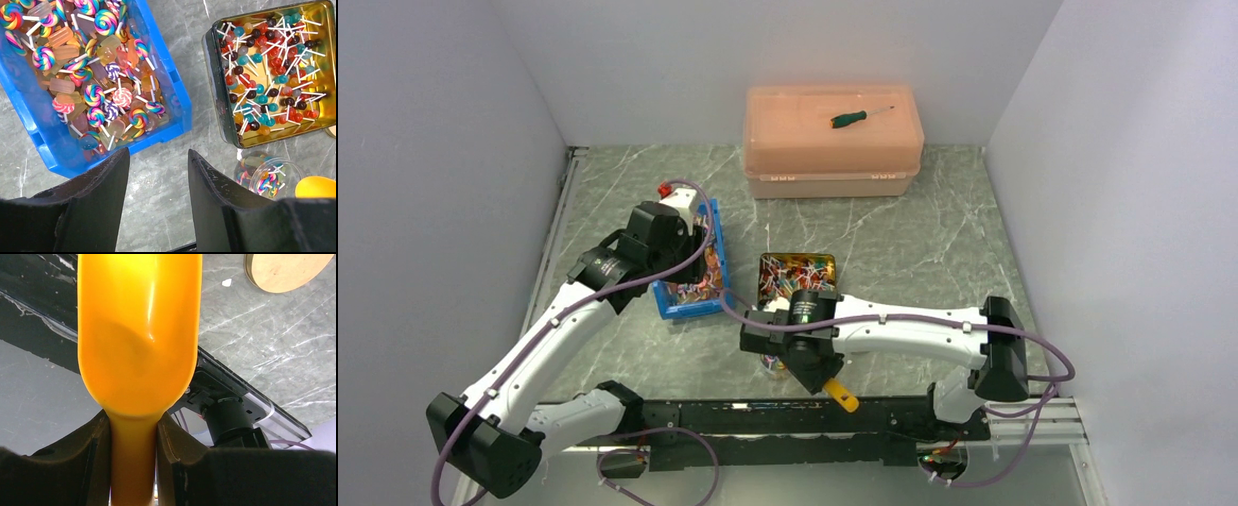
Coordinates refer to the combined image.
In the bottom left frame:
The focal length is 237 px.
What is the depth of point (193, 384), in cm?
34.6
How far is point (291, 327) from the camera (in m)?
0.30
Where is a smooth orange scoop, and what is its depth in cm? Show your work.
Location: (139, 328)
Edge pixels: (81, 377), (192, 377)
Apparent span = 192 - 81 = 111 px
Physical span ≈ 5.3 cm
Depth = focal length · physical span / apparent span = 237 · 5.3 / 111 = 11.3 cm
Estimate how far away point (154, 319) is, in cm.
10.6
